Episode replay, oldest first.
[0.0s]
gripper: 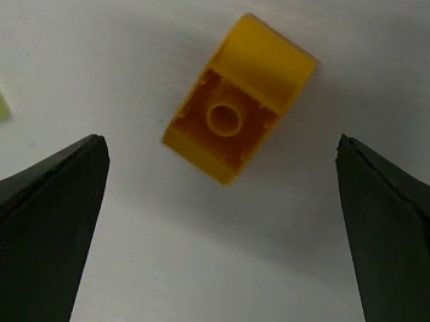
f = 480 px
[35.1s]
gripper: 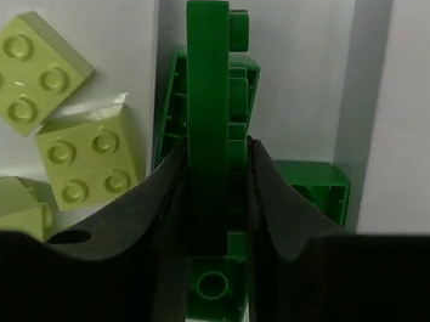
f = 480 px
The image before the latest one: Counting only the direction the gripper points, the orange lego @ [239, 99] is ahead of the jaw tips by 0.9 inches.
